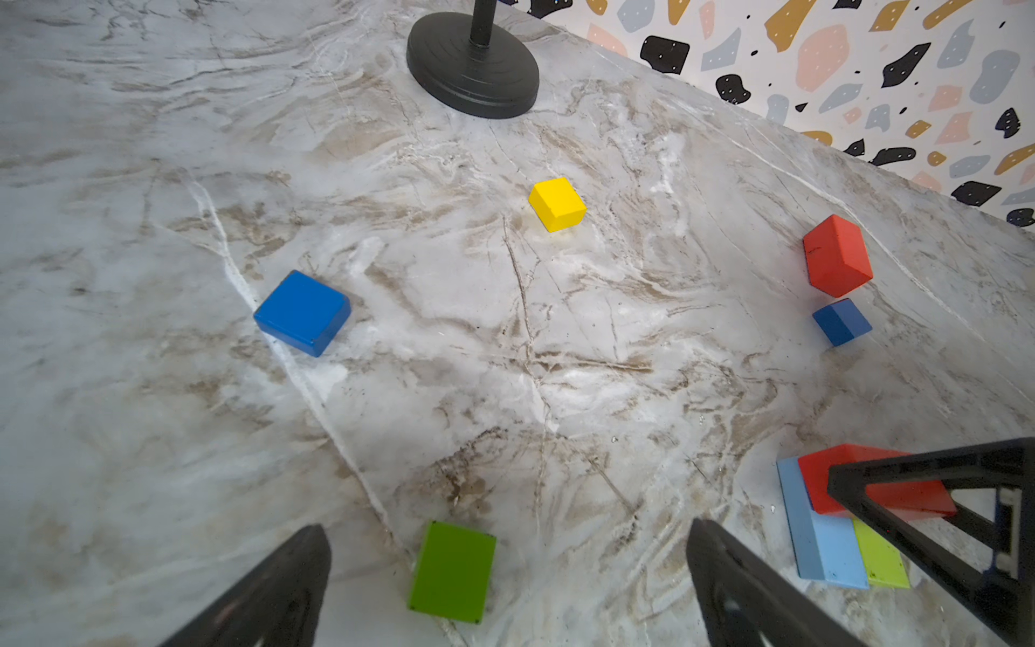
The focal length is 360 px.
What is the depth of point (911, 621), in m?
0.207
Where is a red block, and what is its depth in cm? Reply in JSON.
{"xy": [835, 248], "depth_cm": 31.1}
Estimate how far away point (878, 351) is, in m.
0.308
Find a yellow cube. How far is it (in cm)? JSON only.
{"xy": [555, 200], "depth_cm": 25.7}
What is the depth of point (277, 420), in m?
0.165
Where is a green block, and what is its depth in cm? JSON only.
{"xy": [454, 564], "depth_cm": 14.7}
